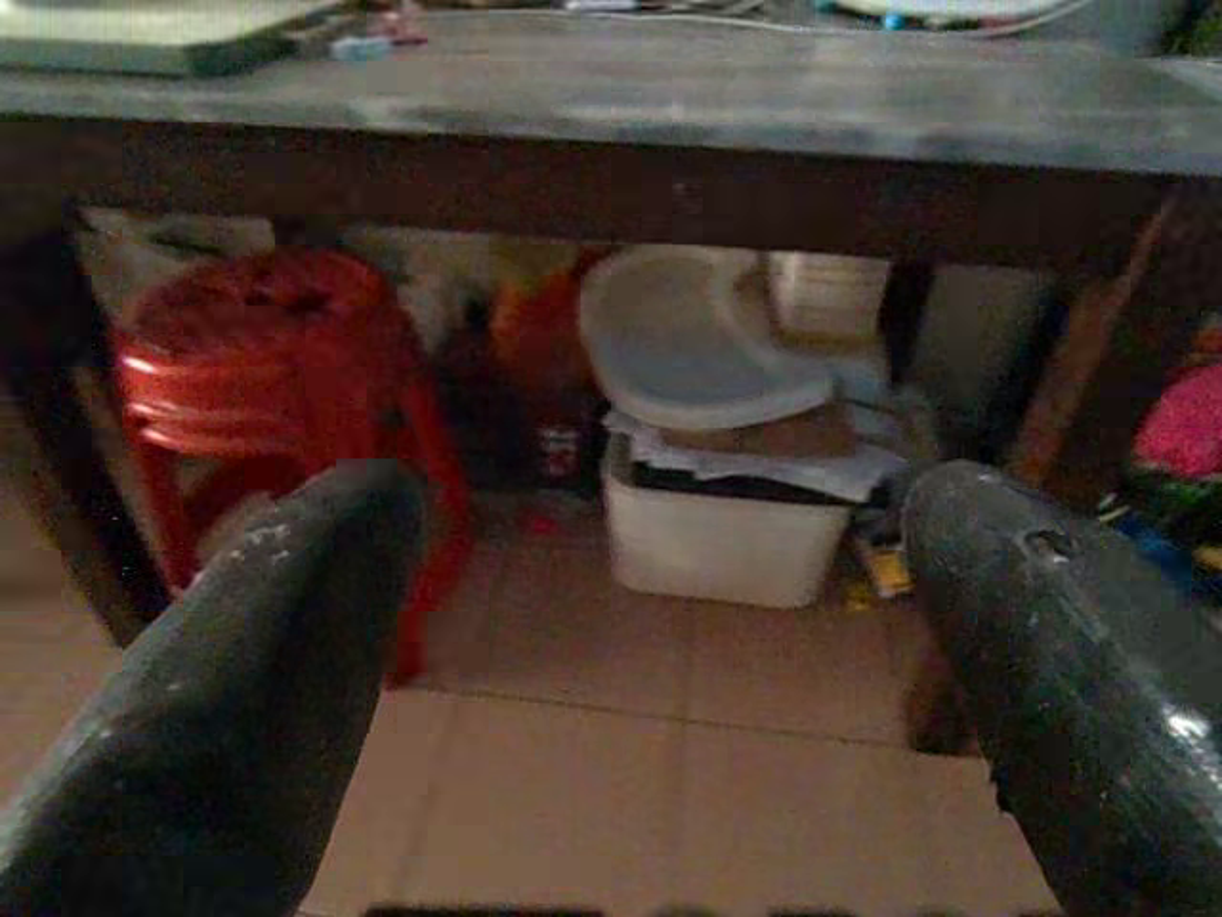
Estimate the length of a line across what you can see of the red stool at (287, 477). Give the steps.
Real span: about 33.3 cm
Endpoints: (153, 514), (446, 435)
Span in the image = sqrt((446 - 153)^2 + (514 - 435)^2) = 303 px
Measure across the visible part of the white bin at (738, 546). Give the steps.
Real span: about 28.9 cm
Endpoints: (607, 506), (826, 574)
Span in the image = sqrt((826 - 607)^2 + (574 - 506)^2) = 229 px
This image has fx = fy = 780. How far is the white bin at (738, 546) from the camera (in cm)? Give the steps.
Distance from the camera = focal length * real span / span in the image = 780 * 28.9 / 229 = 98.4 cm
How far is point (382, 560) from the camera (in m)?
0.081
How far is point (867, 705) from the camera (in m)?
0.926
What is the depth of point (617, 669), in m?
0.956
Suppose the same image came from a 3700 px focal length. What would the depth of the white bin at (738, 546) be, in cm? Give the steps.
Distance from the camera = focal length * real span / span in the image = 3700 * 28.9 / 229 = 466.9 cm
